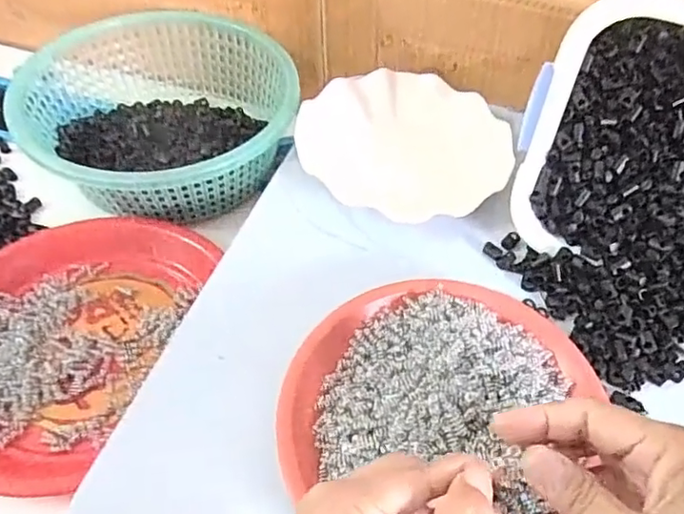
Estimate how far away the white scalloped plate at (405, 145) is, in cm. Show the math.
Edge pixels: (294, 144), (513, 144)
True size: about 20.0 cm
Apparent size = 513 - 294 = 219 px
Focal length: about 590 px
Distance from the camera = focal length * true size / apparent size = 590 * 20.0 / 219 = 53.9 cm
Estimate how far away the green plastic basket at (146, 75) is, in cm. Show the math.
Edge pixels: (3, 112), (298, 112)
True size: about 27.9 cm
Apparent size = 298 - 3 = 295 px
Distance from the camera = focal length * true size / apparent size = 590 * 27.9 / 295 = 55.8 cm
